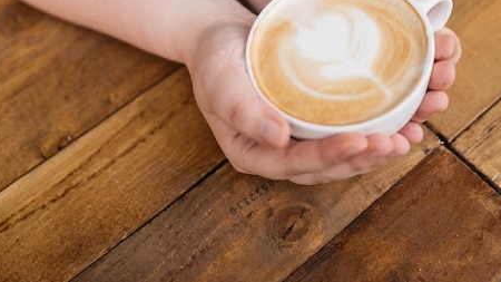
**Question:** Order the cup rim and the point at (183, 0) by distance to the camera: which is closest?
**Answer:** the cup rim

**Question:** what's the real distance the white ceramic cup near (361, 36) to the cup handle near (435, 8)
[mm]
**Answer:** about 55 mm

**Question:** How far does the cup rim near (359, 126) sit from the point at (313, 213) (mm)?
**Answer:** about 92 mm

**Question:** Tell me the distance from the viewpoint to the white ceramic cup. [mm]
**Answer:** about 562 mm

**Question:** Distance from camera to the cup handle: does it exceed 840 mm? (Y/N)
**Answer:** N

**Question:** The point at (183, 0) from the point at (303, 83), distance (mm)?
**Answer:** about 138 mm

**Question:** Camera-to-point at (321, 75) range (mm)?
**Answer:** about 546 mm

